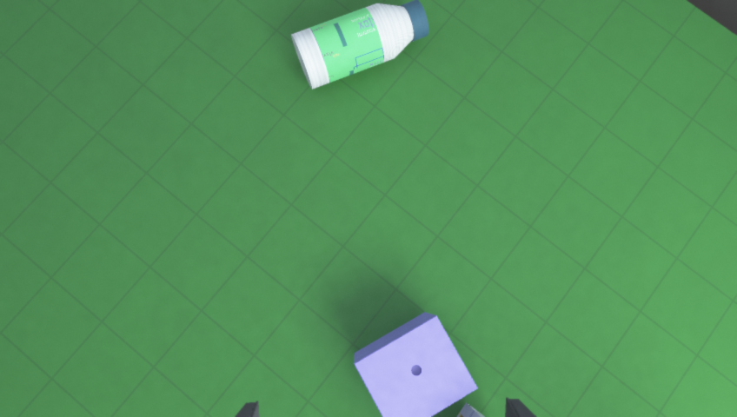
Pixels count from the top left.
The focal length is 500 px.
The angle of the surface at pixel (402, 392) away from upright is 90°.
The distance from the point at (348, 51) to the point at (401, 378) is 0.24 m.
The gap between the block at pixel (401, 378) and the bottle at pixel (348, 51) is 0.20 m.
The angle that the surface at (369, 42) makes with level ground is 35°.
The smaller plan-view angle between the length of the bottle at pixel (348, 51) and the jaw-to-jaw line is 22°.
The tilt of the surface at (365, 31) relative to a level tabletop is 13°.
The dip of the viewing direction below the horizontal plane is 80°.
